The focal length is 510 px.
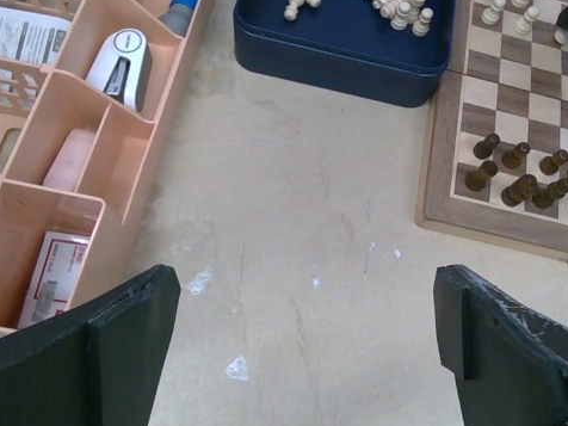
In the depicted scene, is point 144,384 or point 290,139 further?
point 290,139

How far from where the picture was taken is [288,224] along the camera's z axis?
415 millimetres

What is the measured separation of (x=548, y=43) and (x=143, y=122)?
14.83 inches

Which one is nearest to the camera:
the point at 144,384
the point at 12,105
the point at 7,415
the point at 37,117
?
the point at 7,415

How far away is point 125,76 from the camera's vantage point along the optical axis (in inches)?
15.36

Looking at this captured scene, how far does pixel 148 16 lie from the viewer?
398 millimetres

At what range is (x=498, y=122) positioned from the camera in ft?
1.407

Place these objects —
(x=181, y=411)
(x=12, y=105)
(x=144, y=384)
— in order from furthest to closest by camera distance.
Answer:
(x=12, y=105), (x=181, y=411), (x=144, y=384)

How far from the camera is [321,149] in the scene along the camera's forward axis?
0.438 meters

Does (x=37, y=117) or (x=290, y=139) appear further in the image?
(x=290, y=139)

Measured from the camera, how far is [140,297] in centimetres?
12.4

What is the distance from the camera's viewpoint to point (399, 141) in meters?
0.446

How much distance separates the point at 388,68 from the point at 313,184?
0.114 m

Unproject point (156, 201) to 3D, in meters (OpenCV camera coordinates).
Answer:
(-0.098, -0.010, 0.415)

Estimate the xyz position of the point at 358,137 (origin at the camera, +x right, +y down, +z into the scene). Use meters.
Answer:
(0.066, -0.066, 0.444)

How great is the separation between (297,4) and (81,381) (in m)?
0.439

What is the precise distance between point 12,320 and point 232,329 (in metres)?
0.145

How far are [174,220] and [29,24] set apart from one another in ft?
0.633

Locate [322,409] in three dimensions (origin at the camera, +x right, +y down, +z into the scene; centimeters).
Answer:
(2.9, 14.1, 37.3)

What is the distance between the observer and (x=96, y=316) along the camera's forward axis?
0.105 metres

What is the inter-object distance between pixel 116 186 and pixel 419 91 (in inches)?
10.16

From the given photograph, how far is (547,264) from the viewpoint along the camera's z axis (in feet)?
1.368

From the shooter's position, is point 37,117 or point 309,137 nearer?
point 37,117
